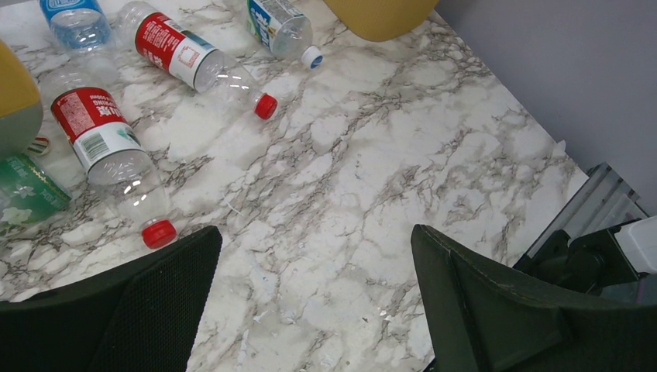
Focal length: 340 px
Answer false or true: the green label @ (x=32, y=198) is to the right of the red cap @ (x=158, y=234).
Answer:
false
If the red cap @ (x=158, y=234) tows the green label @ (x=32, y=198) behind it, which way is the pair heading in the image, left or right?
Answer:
right
